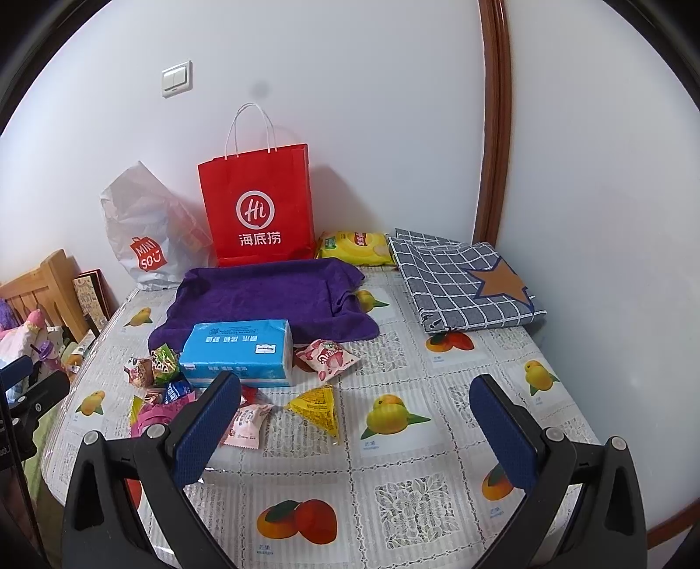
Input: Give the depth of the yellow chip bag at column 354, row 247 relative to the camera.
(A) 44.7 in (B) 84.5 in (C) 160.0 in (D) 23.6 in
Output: (D)
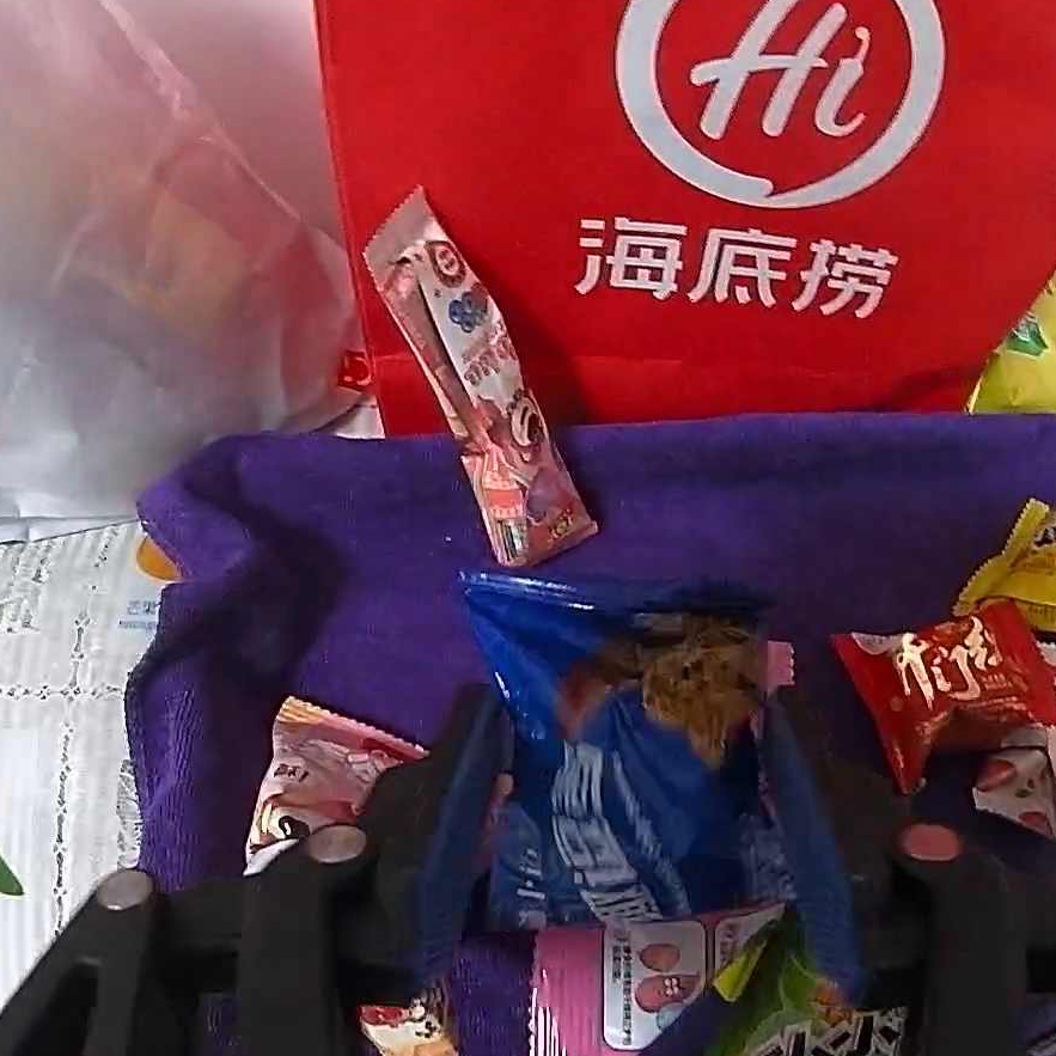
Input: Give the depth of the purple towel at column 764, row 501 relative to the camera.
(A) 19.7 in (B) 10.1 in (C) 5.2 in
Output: (B)
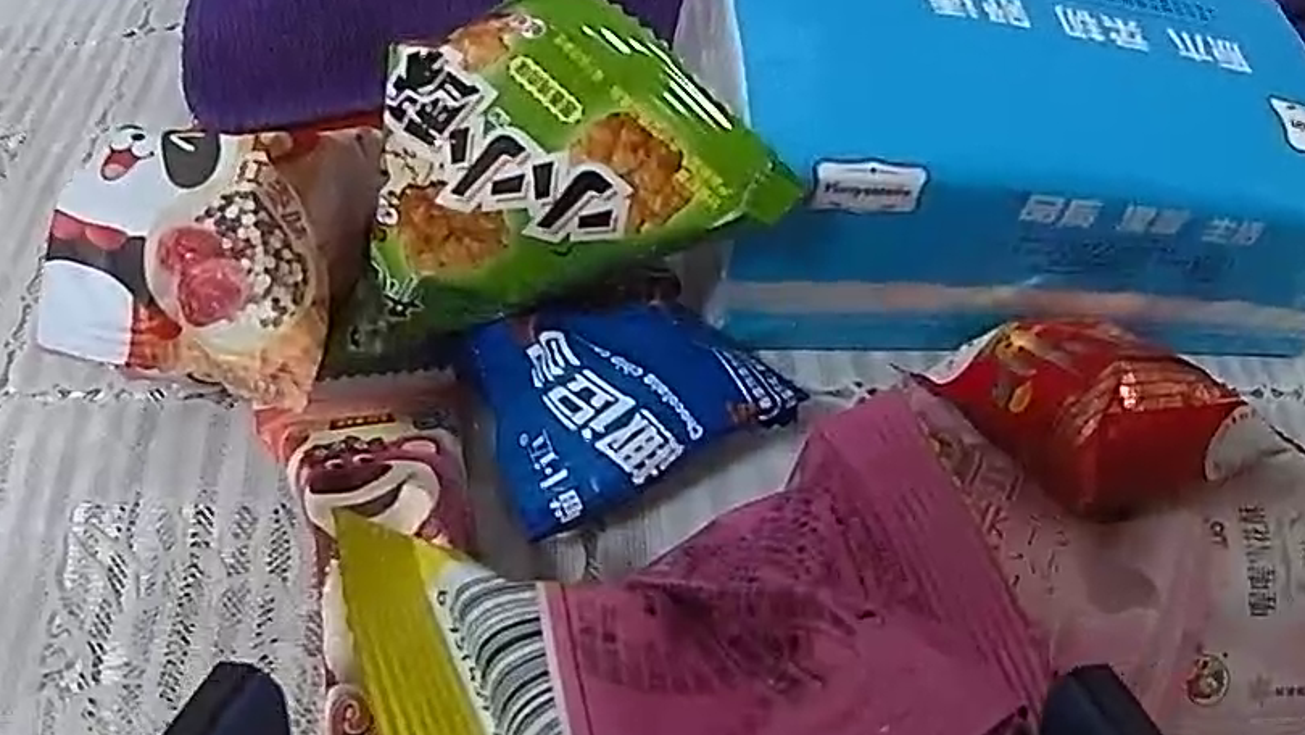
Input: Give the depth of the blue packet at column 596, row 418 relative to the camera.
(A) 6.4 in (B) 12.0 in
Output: (A)
